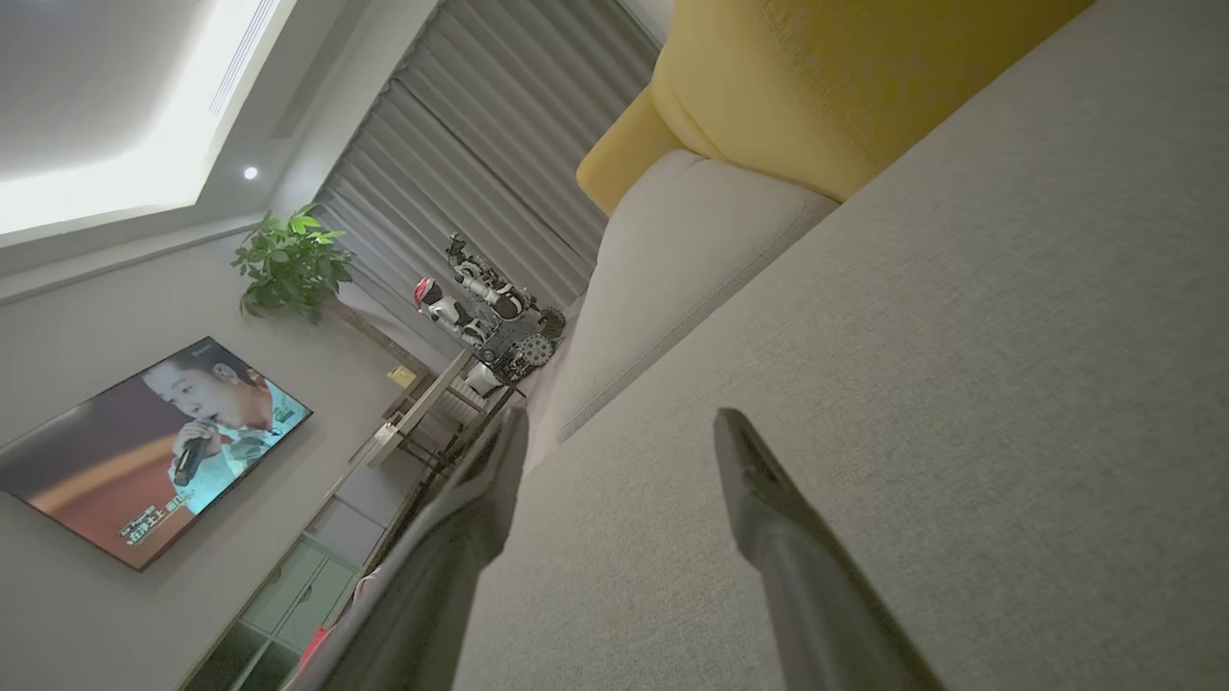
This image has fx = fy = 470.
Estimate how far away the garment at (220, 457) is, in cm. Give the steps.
Actual size ≈ 78.8 cm
Opposite edges: (178, 496), (289, 396)
Apparent size = √((289 − 178)² + (496 − 396)²) = 149 px
Distance = focal length × actual size / apparent size = 470 × 78.8 / 149 = 248.6 cm
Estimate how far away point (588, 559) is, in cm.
33.9
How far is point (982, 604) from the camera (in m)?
0.156
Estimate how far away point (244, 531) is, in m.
2.249
